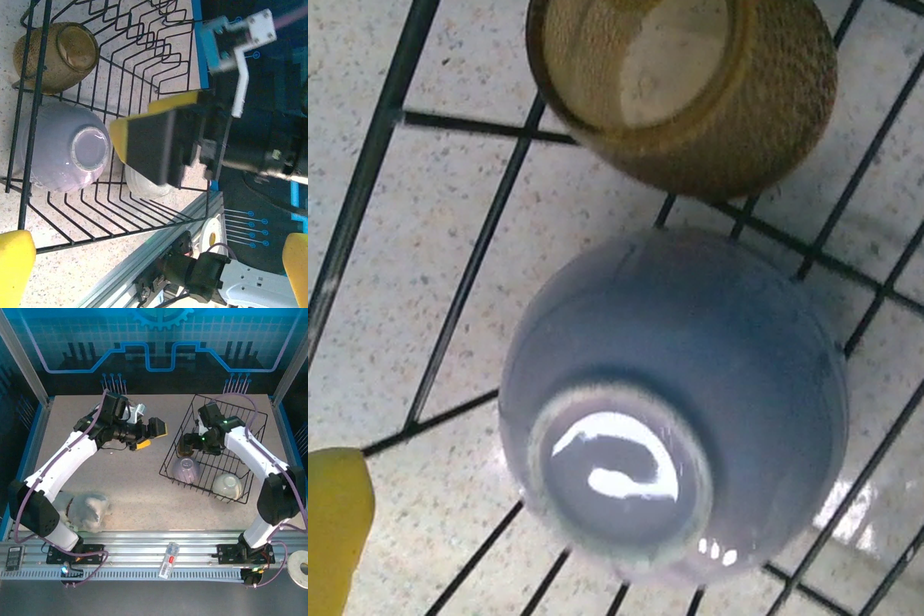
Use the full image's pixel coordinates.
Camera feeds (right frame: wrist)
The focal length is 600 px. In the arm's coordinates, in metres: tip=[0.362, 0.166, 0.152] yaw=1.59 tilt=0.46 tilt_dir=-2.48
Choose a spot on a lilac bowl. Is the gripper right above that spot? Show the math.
Lilac bowl: pixel (671, 405)
Where the gripper would land: (712, 379)
Gap right in the picture ~ -0.010 m
Gap up in the picture ~ -0.006 m
Picture right, in the arm's axes = (cos(yaw), sin(yaw)) = (cos(1.59), sin(1.59)) = (-0.019, 1.000)
Picture up, in the arm's axes = (-sin(yaw), cos(yaw)) = (-1.000, -0.019)
Move = gap right * picture right + gap up * picture up = -0.010 * (-0.019, 1.000) + (-0.006) * (-1.000, -0.019) = (0.006, -0.010) m
New position = tip + move = (0.362, 0.166) + (0.006, -0.010) = (0.368, 0.156) m
Distance to move = sqrt(0.006**2 + (-0.010)**2) = 0.012 m
Lined up (within 0.02 m)? 0.012 < 0.02, so yes
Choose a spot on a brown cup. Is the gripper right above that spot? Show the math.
Brown cup: pixel (686, 46)
Where the gripper would land: (712, 379)
Gap right in the picture ~ -0.025 m
Gap up in the picture ~ 0.100 m
Picture right, in the arm's axes = (cos(yaw), sin(yaw)) = (cos(1.59), sin(1.59)) = (-0.019, 1.000)
Picture up, in the arm's axes = (-sin(yaw), cos(yaw)) = (-1.000, -0.019)
Move = gap right * picture right + gap up * picture up = -0.025 * (-0.019, 1.000) + 0.100 * (-1.000, -0.019) = (-0.100, -0.027) m
New position = tip + move = (0.362, 0.166) + (-0.100, -0.027) = (0.262, 0.139) m
Distance to move = sqrt((-0.100)**2 + (-0.027)**2) = 0.104 m
Lined up (within 0.02 m)? 0.104 >= 0.02, so no
